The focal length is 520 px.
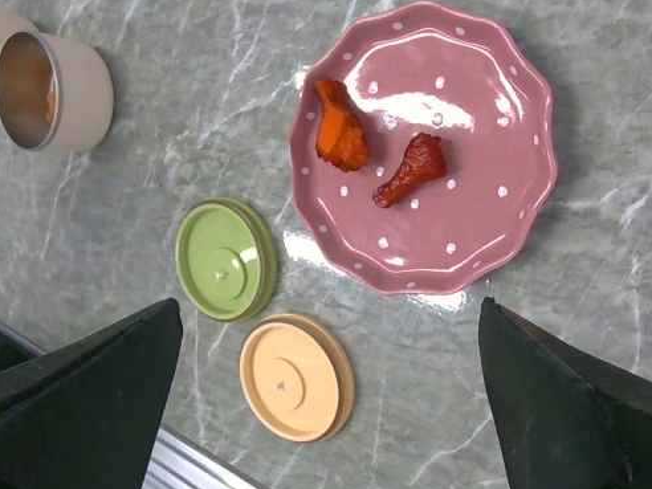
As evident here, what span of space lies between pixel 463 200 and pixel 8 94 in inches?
19.21

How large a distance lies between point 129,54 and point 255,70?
165mm

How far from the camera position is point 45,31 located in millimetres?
594

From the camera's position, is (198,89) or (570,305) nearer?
(570,305)

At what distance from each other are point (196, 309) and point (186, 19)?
0.271 meters

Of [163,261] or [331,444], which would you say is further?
[163,261]

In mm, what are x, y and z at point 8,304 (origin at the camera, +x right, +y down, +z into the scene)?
(-433, 82, 721)

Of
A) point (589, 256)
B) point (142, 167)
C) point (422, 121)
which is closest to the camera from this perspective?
point (589, 256)

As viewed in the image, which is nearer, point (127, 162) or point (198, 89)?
point (198, 89)

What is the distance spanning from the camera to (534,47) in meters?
0.320

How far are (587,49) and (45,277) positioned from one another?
0.640 meters

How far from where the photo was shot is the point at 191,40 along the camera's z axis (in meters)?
0.476

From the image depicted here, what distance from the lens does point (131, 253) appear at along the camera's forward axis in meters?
0.560

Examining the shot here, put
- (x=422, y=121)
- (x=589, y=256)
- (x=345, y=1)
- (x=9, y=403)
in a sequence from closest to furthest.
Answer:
1. (x=9, y=403)
2. (x=589, y=256)
3. (x=422, y=121)
4. (x=345, y=1)

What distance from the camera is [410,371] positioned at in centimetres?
39.6

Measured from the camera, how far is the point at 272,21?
425mm

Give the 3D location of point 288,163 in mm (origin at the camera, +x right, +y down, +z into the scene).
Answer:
(-31, -67, 434)

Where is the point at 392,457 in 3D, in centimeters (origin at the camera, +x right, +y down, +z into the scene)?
(5.4, 17.1, 41.4)

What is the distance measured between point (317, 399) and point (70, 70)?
1.245 ft

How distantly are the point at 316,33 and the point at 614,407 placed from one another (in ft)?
1.257

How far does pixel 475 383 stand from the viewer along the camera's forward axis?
36.9 centimetres

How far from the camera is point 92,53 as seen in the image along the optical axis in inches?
20.82

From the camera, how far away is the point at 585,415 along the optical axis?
8.0cm
